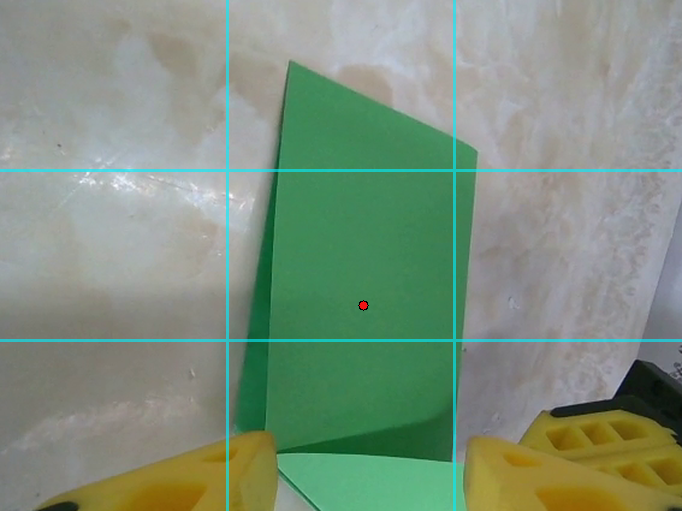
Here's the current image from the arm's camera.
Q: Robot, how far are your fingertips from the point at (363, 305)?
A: 65 mm
